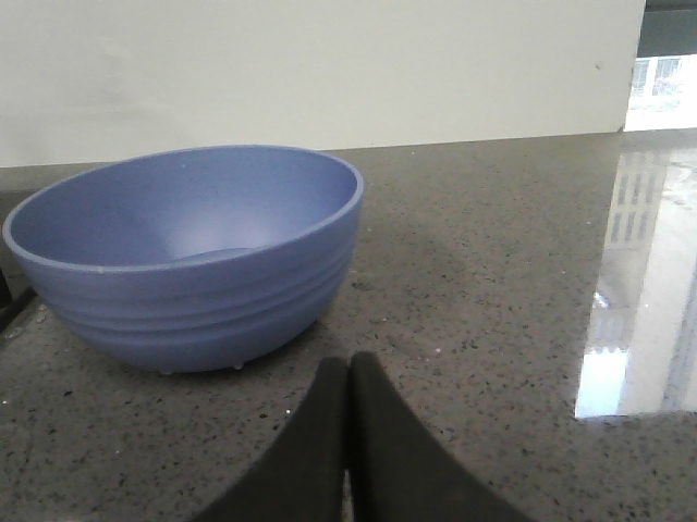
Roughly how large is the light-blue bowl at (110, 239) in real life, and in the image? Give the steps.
True size: about 12.0 cm
Opposite edges: (31, 280), (354, 240)
Size in the image = sqrt((354 - 31)^2 + (280 - 240)^2) = 325 px
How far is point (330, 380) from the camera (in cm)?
9.9
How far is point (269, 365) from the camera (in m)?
0.242
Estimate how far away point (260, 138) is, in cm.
56.3
